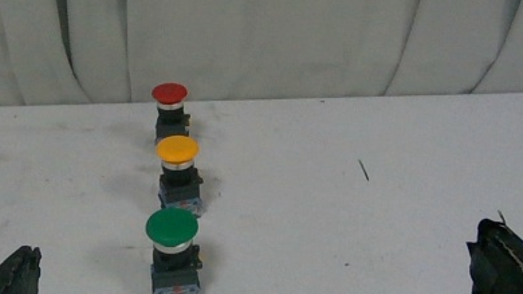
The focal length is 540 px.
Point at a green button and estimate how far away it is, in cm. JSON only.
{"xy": [172, 226], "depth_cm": 40.6}
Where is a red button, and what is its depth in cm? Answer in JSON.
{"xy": [166, 94], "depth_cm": 56.2}
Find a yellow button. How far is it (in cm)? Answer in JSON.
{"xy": [175, 149], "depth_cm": 46.6}
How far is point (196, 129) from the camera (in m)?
0.645
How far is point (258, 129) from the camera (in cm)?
64.2
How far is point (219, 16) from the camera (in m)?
0.620
